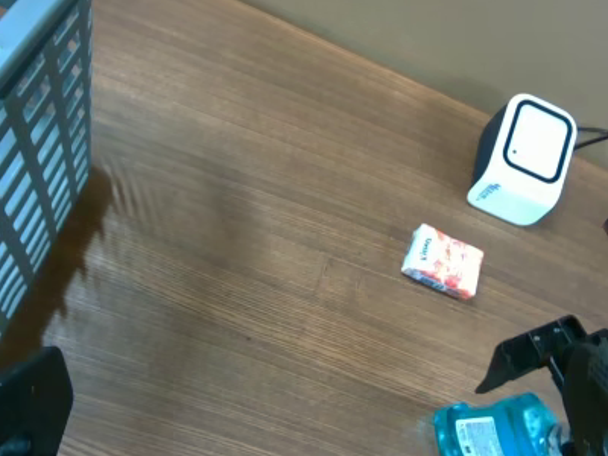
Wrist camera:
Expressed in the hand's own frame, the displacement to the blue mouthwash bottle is 0.13 m to the right, 0.24 m down and 0.17 m forward.
